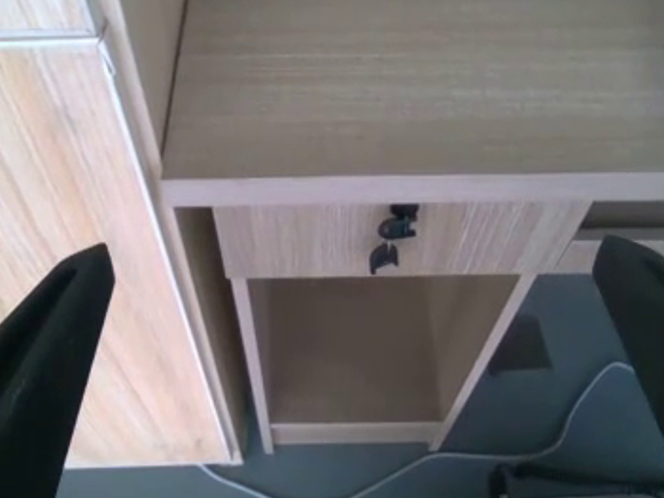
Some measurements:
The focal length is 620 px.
please estimate depth for pixel (101, 108)
No need to be exact.
Answer:
Roughly 0.37 m from the viewpoint.
Out of pixel (209, 404) and pixel (610, 483), which one is the farther away?
Answer:
Looks like pixel (610, 483).
distance from pixel (574, 419) to pixel (209, 404)? No need to be exact.
Answer:
approx 0.66 m
